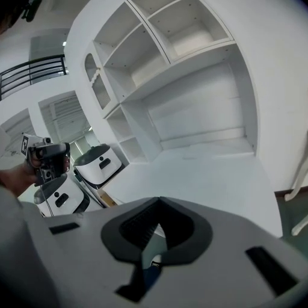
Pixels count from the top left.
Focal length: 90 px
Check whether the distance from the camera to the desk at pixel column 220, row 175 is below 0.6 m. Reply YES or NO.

YES

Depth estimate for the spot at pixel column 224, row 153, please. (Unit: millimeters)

Looks like 410 mm.

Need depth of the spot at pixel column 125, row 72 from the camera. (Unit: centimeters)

It's about 56.7 cm away.

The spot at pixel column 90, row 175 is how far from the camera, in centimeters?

The camera is 95.1 cm from the spot at pixel column 90, row 175.

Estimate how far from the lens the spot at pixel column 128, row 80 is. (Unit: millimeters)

Close to 593 mm.

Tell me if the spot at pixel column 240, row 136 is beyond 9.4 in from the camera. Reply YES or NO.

YES

